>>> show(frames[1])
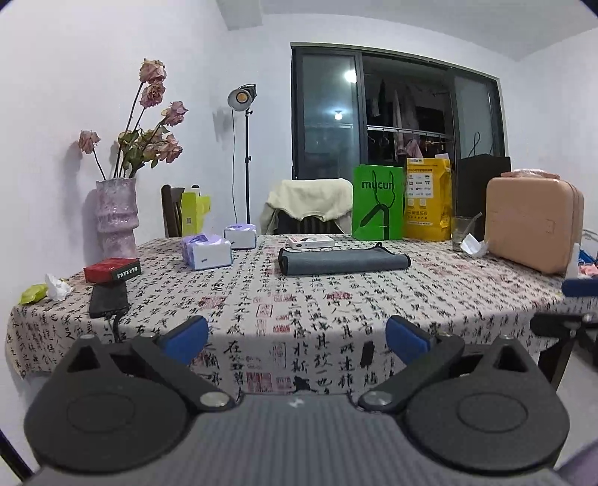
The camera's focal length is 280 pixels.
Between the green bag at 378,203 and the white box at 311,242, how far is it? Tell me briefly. Estimated: 11.7 inches.
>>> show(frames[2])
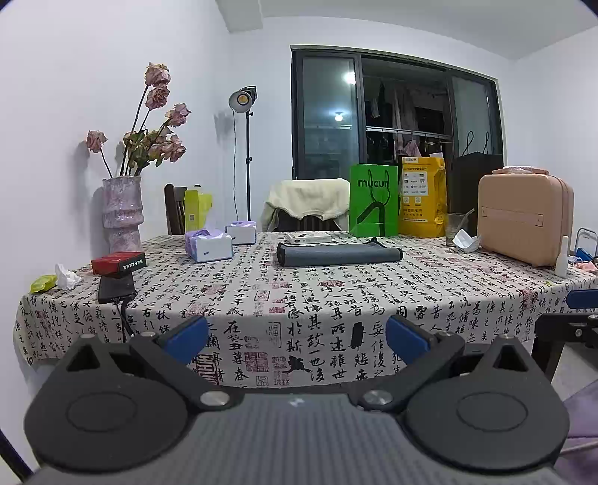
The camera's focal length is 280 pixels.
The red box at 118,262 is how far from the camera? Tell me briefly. 20.7 inches.
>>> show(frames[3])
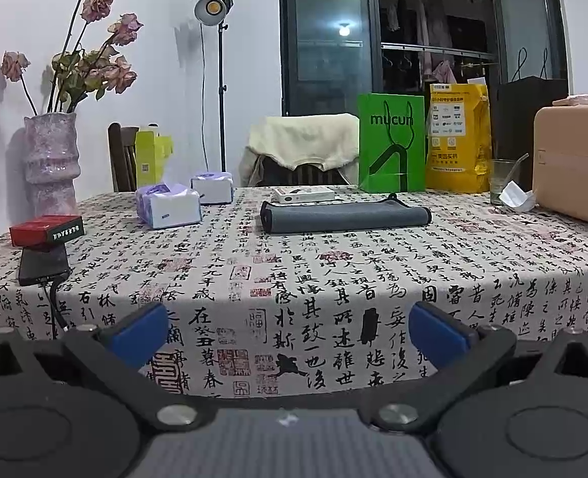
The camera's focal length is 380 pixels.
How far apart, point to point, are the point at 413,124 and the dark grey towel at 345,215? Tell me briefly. roughly 19.4 inches
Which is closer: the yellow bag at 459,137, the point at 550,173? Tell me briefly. Closer: the point at 550,173
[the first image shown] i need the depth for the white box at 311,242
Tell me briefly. The depth is 33.6 inches.
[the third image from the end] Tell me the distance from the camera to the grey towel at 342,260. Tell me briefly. Roughly 23.4 inches.
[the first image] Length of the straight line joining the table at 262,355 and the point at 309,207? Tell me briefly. Just about 59.5 inches.
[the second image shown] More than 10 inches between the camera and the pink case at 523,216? yes
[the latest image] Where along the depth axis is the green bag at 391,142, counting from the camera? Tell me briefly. I'd estimate 38.4 inches.
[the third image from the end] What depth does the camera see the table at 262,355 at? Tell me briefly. That's 13.6 inches.
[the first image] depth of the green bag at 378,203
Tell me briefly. Maybe 37.5 inches.
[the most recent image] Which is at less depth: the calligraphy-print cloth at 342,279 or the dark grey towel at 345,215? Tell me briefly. The calligraphy-print cloth sits closer.
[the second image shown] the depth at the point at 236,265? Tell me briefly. 25.2 inches from the camera.
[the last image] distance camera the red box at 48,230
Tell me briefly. The red box at 48,230 sits about 20.8 inches away.
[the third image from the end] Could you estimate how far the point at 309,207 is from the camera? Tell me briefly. Estimated at 70.7 inches.
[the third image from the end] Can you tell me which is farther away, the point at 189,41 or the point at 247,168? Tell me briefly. Farther: the point at 247,168
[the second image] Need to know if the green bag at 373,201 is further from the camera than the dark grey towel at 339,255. yes
